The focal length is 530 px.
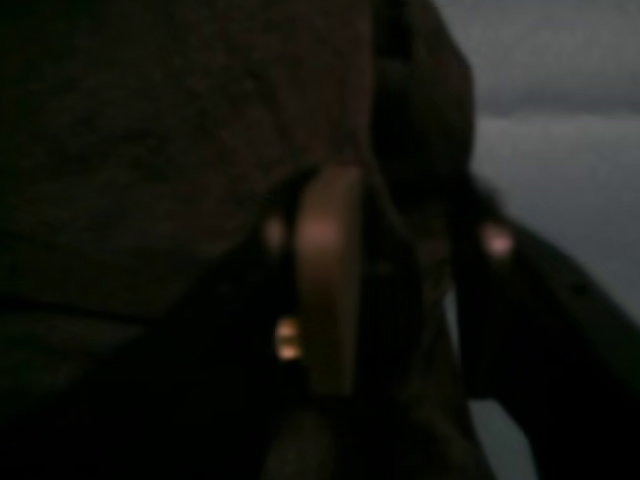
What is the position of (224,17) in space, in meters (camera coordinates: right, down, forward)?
(-0.027, -0.064, 0.158)

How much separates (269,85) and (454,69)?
0.053m

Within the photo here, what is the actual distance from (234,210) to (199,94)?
0.036 m

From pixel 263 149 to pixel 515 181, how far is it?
2.91 inches

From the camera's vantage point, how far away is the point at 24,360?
0.600 ft

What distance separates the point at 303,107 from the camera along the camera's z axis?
150 millimetres

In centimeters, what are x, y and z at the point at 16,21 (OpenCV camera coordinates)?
(-9.4, -6.9, 18.2)

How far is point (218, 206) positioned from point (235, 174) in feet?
0.035

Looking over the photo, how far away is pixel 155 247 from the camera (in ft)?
0.556

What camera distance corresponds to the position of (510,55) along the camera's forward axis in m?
0.149

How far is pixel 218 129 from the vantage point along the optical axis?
0.161m

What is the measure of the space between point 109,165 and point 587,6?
14.9cm

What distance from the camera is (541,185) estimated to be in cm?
14.9

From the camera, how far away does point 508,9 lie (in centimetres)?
14.8

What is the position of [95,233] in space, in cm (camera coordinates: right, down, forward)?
(-6.7, -0.2, 17.5)

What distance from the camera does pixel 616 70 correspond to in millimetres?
139

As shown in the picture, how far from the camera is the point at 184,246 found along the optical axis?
16.7cm

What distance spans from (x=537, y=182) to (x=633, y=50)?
0.045 meters
